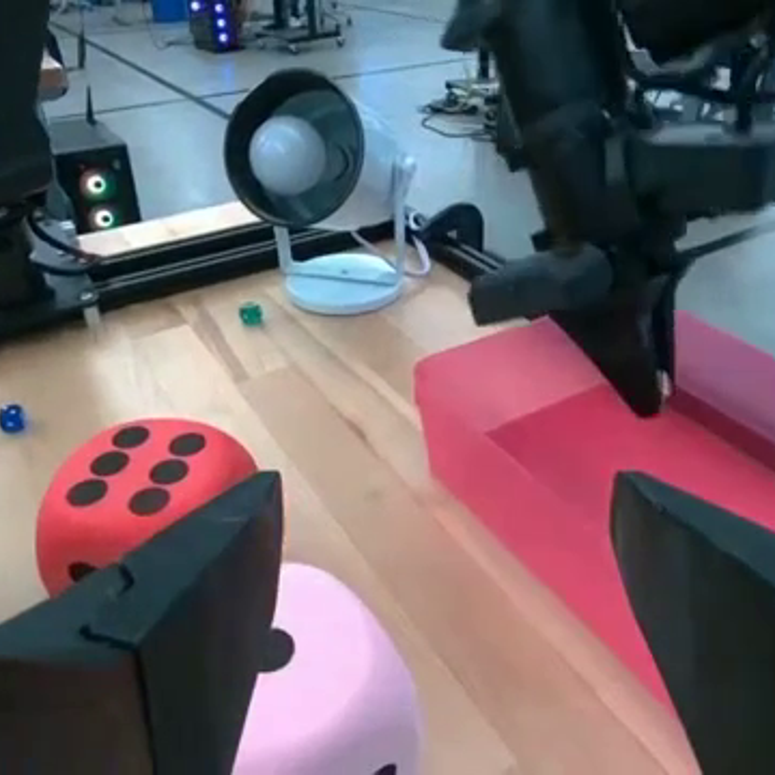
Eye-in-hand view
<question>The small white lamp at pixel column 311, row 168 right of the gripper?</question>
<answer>no</answer>
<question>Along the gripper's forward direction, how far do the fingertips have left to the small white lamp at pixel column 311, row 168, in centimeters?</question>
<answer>44.1</answer>
